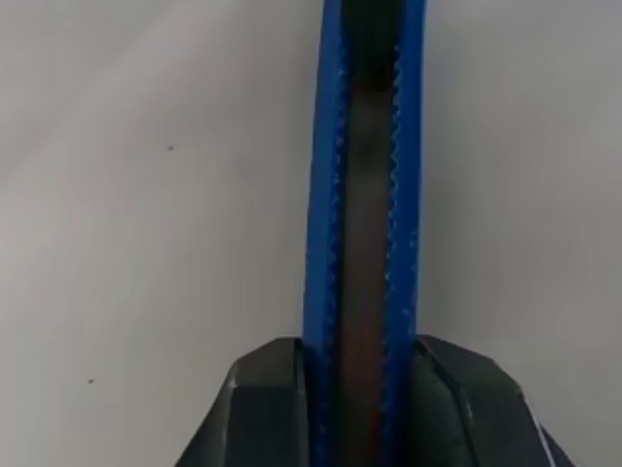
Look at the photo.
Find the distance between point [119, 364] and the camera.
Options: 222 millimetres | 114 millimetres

114 millimetres

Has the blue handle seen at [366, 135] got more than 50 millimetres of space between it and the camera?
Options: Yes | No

Yes

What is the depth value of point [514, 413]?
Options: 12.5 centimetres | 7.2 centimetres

7.2 centimetres

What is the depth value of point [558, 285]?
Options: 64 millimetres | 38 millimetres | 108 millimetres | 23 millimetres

108 millimetres

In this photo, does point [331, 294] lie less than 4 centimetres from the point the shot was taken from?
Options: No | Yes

No

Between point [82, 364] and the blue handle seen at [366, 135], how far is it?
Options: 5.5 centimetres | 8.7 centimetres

5.5 centimetres

